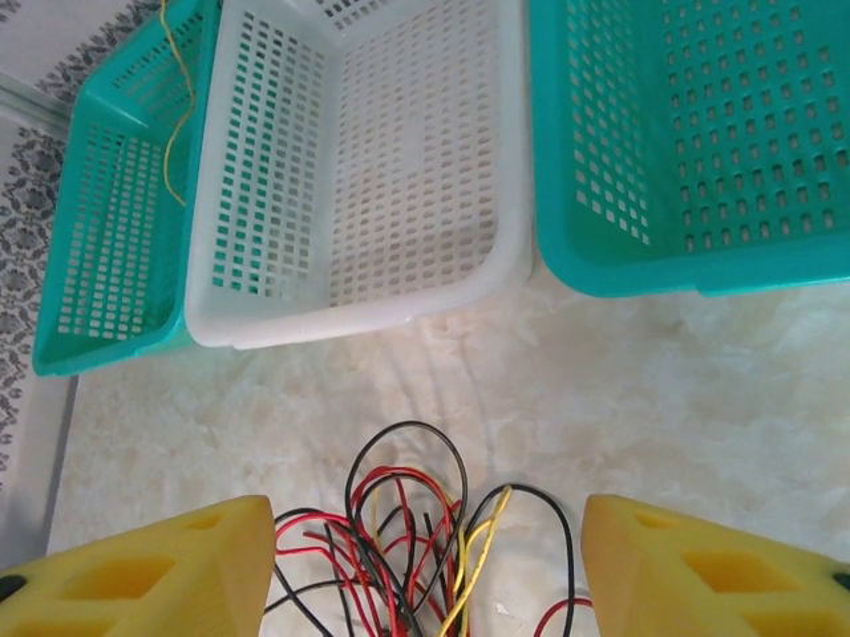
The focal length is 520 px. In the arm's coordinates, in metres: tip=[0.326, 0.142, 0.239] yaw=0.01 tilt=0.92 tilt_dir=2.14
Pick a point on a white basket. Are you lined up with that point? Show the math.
White basket: pixel (364, 205)
Going straight down, the gripper lands at: (673, 490)
Gap right in the image ~ -0.207 m
Gap up in the image ~ 0.226 m
Image right, in the arm's axes = (cos(yaw), sin(yaw)) = (cos(0.01), sin(0.01)) = (1.000, 0.010)
Image up, in the arm's axes = (-sin(yaw), cos(yaw)) = (-0.010, 1.000)
Move = gap right * image right + gap up * image up = -0.207 * (1.000, 0.010) + 0.226 * (-0.010, 1.000) = (-0.209, 0.224) m
Goal = tip + move = (0.326, 0.142) + (-0.209, 0.224) = (0.117, 0.366) m
Length of the move = sqrt((-0.209)**2 + 0.224**2) = 0.306 m
Lined up (within 0.02 m)? 0.306 >= 0.02, so no
